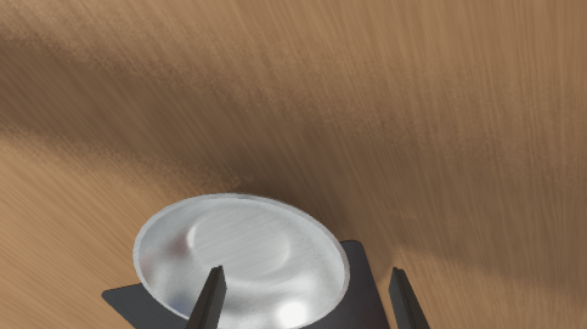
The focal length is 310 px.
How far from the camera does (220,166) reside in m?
0.17

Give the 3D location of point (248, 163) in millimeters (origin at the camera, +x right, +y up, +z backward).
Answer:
(-24, 1, -170)

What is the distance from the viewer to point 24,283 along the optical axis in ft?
0.79

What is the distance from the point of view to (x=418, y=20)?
0.411 ft

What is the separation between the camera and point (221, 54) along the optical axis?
5.41 inches

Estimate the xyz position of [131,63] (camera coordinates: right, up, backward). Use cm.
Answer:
(-7.4, 4.7, -14.2)

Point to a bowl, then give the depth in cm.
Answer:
[254, 256], 20.6 cm

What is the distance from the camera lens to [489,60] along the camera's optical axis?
13.3 centimetres

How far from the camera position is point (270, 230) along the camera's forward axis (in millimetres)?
192

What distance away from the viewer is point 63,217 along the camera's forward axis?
20.1 cm

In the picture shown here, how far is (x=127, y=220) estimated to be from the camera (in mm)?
199

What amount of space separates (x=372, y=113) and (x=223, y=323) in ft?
0.57

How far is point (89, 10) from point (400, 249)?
211 millimetres
